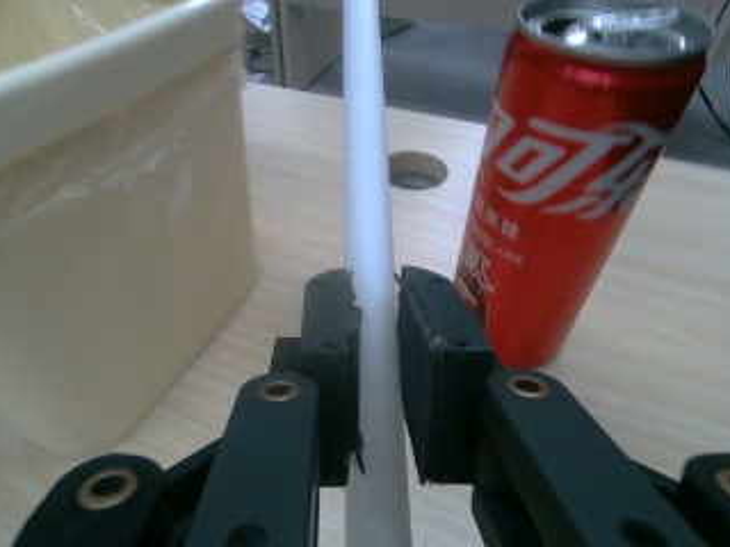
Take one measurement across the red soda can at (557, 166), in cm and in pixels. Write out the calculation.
Actual span ≈ 5.4 cm
Endpoints: (486, 131), (633, 204)
Span in the image = √((633 − 486)² + (204 − 131)²) = 164 px
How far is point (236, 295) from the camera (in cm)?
25.5
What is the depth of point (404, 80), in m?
1.858
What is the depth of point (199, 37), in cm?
16.4
